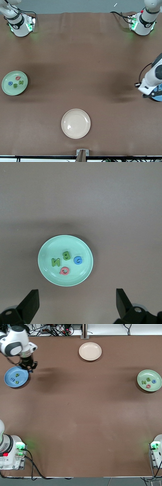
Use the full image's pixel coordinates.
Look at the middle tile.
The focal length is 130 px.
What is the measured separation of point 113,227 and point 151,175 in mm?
210

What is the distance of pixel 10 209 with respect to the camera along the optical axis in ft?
1.50

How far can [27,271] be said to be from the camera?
510 millimetres

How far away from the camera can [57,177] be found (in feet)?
1.41

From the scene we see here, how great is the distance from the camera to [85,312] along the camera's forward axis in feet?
1.81

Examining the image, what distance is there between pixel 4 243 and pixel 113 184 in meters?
0.44

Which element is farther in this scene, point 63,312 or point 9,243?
point 63,312

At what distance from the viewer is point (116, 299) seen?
14.5 centimetres

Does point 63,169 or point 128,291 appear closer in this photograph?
point 63,169

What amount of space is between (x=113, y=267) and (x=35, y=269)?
29.8 cm

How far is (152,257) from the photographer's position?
0.49m

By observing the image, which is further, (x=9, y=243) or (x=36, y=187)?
(x=9, y=243)

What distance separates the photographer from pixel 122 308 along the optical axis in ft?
0.39

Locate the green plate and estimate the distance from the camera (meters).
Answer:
(45,260), 0.489 meters

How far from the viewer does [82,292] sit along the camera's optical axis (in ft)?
1.73

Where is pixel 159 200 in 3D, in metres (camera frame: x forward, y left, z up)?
(0.436, -0.271, 0.148)

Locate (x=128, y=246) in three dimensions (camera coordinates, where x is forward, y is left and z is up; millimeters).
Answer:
(478, -175, -13)

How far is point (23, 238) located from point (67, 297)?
0.29 metres
